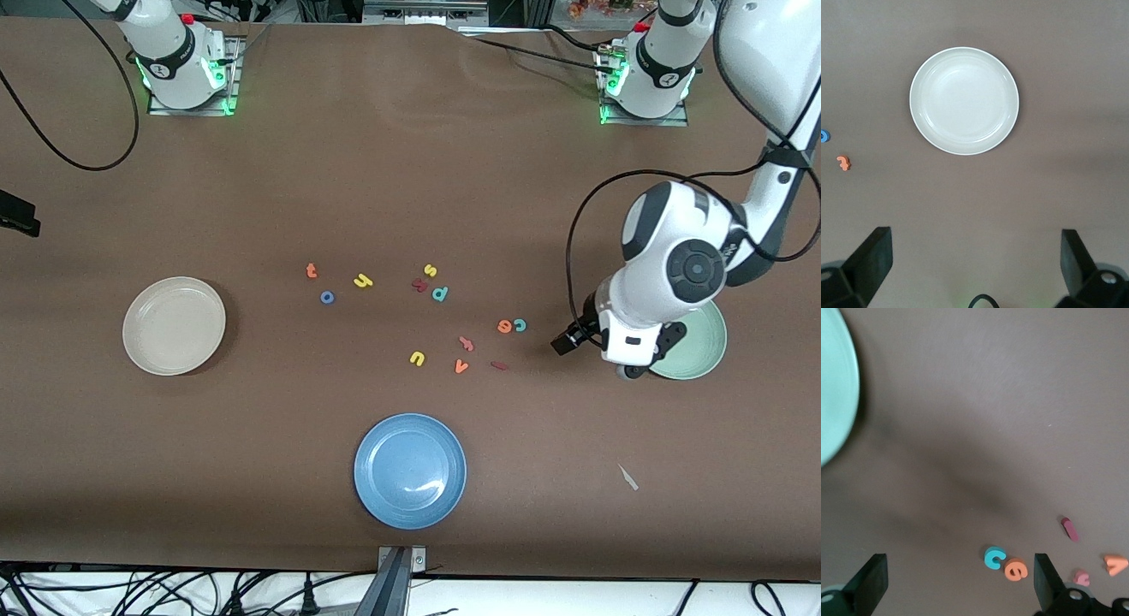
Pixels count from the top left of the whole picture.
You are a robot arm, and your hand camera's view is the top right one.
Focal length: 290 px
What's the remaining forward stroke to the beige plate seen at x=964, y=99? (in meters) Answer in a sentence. The forward offset of the beige plate seen at x=964, y=99 from the gripper's fingertips along the tool axis is 0.393m.
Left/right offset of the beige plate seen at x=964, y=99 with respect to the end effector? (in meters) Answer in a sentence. In the left-right direction, the beige plate seen at x=964, y=99 is displaced from the claw by 0.049m to the left.
